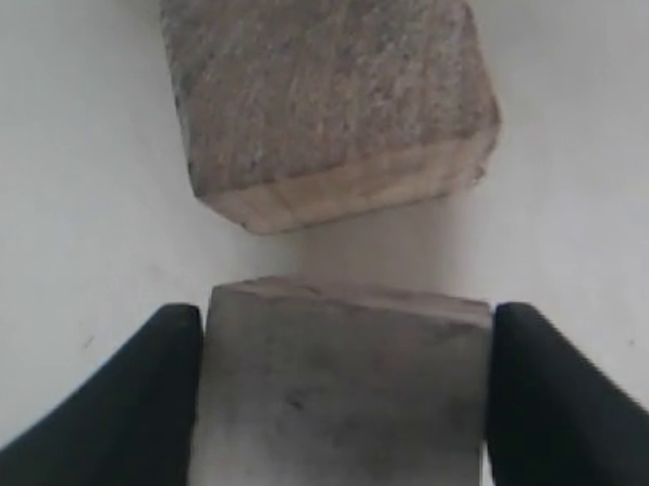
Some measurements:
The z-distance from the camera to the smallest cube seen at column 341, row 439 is 103 millimeters.
